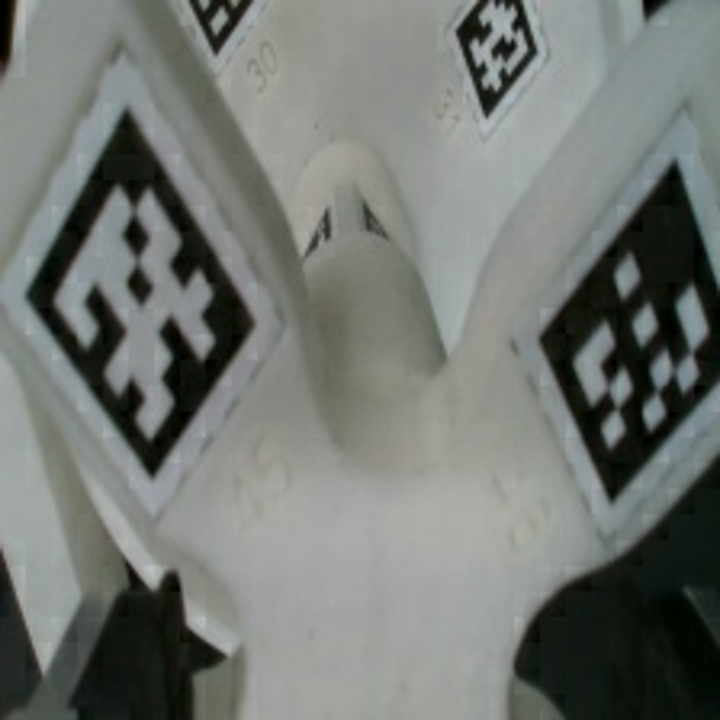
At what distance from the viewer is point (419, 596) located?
0.229 ft

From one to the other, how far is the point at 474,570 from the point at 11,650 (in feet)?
0.717

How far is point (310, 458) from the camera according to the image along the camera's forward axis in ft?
0.226

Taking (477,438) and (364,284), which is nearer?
(477,438)

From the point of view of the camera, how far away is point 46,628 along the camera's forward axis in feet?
0.570

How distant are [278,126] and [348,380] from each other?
0.101m

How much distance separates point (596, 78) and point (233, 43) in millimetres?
119

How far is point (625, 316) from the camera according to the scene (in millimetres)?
67

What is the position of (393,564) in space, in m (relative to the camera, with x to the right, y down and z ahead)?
(0.004, 0.016, 0.069)

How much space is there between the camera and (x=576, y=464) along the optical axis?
7.1cm

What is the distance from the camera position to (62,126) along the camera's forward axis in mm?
50

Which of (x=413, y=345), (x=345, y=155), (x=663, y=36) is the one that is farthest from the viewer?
(x=345, y=155)

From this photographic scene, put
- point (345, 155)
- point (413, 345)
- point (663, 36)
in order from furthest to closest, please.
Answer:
point (345, 155), point (413, 345), point (663, 36)

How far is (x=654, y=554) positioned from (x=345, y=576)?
0.217 metres

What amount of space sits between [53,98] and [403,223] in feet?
0.434

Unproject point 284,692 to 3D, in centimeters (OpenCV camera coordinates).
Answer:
(-1.1, 2.5, 6.8)

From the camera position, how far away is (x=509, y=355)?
6.6cm

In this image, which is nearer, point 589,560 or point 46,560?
point 589,560

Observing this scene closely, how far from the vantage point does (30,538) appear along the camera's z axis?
165mm

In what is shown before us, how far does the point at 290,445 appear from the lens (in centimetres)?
6.8

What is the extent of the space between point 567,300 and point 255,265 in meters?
0.038

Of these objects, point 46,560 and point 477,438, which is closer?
point 477,438

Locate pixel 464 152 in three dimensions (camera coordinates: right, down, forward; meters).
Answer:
(0.034, -0.039, 0.173)
